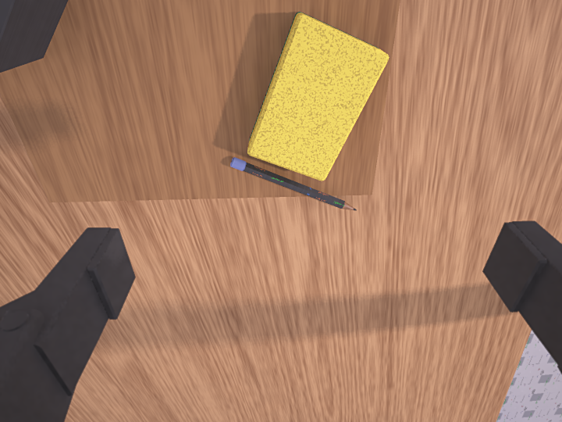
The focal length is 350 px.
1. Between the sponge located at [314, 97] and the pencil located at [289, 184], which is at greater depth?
pencil
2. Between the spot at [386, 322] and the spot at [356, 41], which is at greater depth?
spot at [386, 322]
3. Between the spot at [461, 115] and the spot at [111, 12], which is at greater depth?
spot at [461, 115]
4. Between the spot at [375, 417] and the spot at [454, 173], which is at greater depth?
spot at [375, 417]
